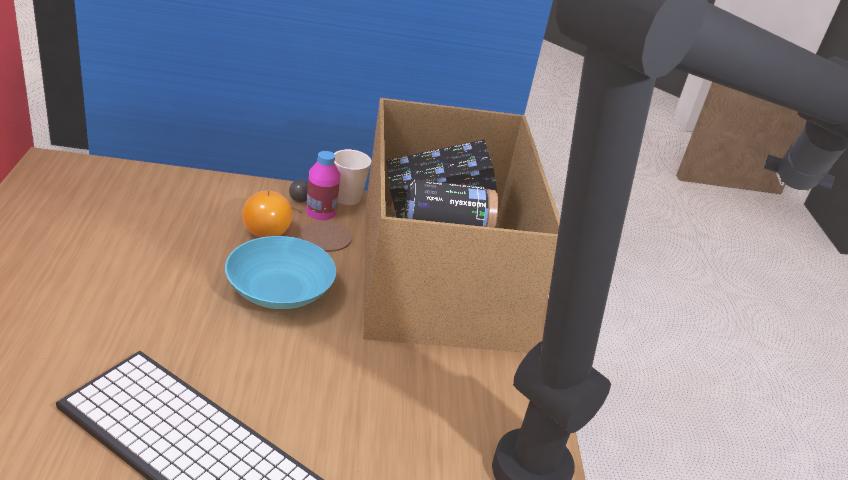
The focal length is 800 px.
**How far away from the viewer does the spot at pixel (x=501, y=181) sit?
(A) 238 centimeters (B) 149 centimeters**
B

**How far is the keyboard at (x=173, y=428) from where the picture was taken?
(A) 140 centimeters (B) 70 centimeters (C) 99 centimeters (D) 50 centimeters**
C

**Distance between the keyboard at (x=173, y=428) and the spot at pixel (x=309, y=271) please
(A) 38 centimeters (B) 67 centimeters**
A

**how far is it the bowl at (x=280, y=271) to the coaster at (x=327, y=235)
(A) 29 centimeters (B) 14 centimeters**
B

